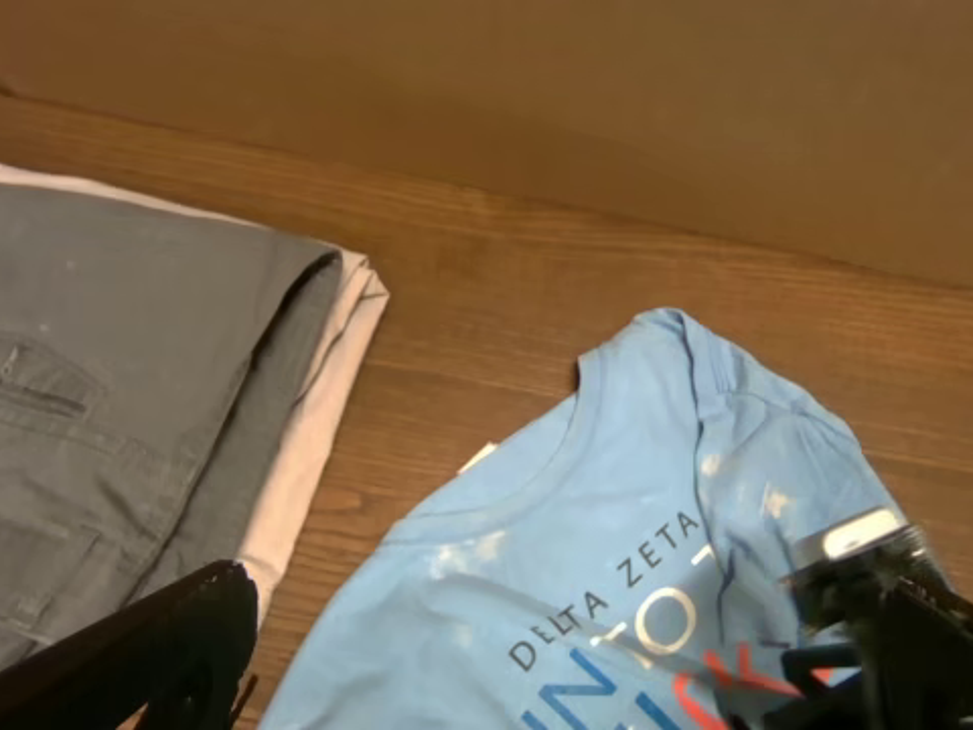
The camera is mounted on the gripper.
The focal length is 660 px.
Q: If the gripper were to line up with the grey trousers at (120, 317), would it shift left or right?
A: Left.
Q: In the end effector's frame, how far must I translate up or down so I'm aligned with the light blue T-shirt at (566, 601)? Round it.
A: 0.22 m down.
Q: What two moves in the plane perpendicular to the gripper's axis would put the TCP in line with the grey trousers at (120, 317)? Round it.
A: 0.25 m left, then 0.06 m down.
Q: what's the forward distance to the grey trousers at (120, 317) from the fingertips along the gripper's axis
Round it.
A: 0.26 m.
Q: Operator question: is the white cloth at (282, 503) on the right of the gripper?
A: No.
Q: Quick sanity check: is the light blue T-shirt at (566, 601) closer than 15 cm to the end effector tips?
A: No.
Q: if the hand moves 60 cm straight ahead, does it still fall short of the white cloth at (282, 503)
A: No.
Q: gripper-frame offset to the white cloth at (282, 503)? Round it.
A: 0.17 m left, then 0.17 m down, then 0.24 m forward.
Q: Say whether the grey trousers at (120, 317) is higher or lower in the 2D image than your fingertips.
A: Higher.
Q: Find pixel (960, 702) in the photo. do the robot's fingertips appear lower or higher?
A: Higher.
